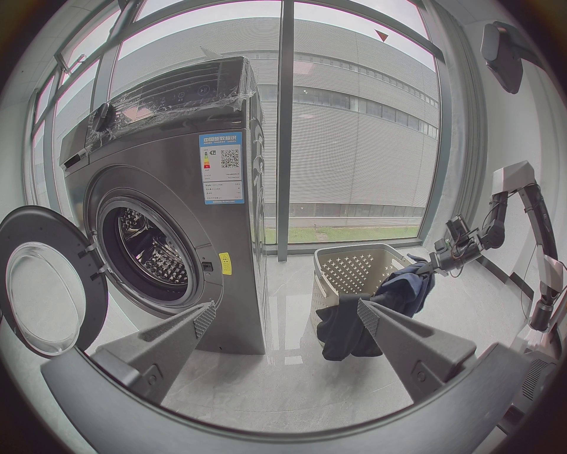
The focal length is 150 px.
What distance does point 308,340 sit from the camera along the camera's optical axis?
1.818 feet

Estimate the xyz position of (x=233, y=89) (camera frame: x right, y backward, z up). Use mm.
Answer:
(-69, -162, 189)

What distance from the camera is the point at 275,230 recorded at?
1103mm

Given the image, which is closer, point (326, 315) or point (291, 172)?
point (326, 315)

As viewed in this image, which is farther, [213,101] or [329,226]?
[329,226]

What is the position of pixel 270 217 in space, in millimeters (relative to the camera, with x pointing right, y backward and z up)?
(-84, -1041, 58)

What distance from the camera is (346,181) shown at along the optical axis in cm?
103.5

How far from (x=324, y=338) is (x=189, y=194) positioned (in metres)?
0.537

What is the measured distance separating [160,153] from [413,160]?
5.220ft

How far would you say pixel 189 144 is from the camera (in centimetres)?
19.4

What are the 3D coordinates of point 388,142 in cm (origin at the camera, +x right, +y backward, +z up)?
(80.0, -92.5, 64.0)

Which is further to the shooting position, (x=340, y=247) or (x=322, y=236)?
(x=322, y=236)

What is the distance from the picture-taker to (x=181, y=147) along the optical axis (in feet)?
0.637

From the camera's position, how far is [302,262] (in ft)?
3.498

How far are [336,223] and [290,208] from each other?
1.291 ft

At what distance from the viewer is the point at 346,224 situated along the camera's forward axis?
1182mm

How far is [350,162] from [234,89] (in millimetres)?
1013

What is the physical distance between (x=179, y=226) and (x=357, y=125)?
45.94 inches

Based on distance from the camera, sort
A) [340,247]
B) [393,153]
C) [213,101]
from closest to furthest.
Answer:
[213,101], [340,247], [393,153]

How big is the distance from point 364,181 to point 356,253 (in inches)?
26.81

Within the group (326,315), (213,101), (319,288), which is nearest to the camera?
(213,101)

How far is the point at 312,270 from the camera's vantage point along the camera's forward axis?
3.237 ft

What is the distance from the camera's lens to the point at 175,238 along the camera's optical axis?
0.263 meters
